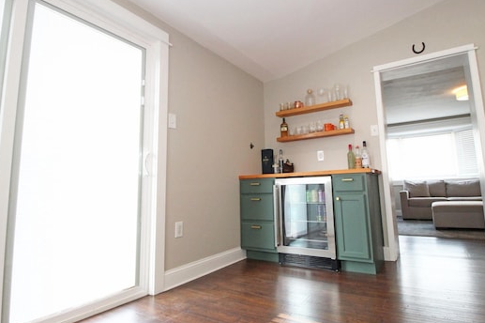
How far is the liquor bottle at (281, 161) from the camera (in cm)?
337.1
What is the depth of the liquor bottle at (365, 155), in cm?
288.1
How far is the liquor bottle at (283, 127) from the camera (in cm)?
350.4
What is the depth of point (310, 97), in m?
3.412
